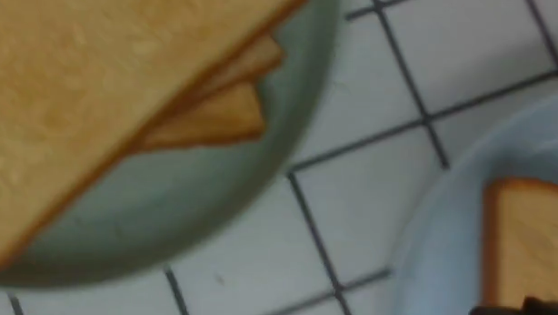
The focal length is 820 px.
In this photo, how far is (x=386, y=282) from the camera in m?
0.262

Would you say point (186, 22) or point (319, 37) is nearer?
point (186, 22)

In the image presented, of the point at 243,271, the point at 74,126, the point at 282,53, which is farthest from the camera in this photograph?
the point at 243,271

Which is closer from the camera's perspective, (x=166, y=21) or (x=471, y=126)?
(x=166, y=21)

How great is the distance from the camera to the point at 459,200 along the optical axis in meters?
0.257

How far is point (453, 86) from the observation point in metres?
0.274

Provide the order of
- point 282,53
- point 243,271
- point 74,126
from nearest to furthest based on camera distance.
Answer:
1. point 74,126
2. point 282,53
3. point 243,271

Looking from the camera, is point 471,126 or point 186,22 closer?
point 186,22

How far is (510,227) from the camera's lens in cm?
25.0

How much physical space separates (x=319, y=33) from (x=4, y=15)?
0.317ft

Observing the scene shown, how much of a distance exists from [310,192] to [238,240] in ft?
0.091

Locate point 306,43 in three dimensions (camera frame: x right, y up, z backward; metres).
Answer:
(0.009, 0.036, -0.259)

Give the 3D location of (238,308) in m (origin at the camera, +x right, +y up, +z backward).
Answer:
(-0.013, -0.047, -0.257)

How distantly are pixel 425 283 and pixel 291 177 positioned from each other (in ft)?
0.172

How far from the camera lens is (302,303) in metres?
0.259

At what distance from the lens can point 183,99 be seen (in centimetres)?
22.0

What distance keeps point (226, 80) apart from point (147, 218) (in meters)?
0.053

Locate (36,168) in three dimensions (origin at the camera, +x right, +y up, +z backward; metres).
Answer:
(-0.061, -0.003, -0.202)

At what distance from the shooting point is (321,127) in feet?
0.878

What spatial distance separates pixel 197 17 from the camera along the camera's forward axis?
213mm

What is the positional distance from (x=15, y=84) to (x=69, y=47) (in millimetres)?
17

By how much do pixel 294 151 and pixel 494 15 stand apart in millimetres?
87

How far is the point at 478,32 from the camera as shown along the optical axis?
277mm
